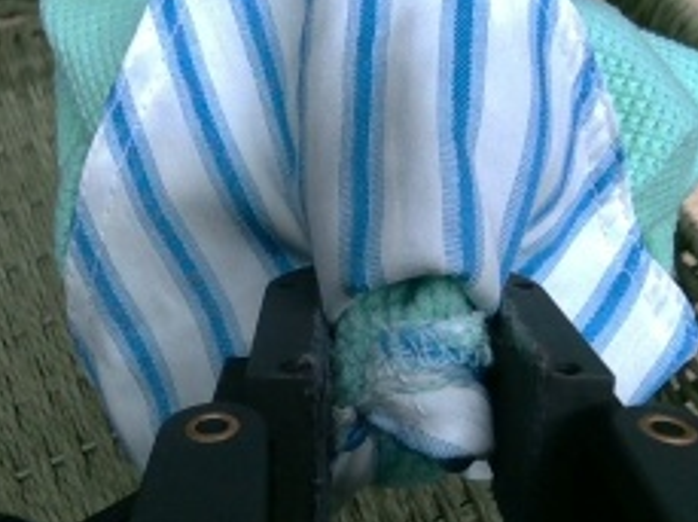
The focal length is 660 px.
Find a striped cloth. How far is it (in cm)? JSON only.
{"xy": [358, 126], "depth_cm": 8.7}
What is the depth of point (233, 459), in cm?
6.5
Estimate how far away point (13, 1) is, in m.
0.281
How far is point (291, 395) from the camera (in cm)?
7.5
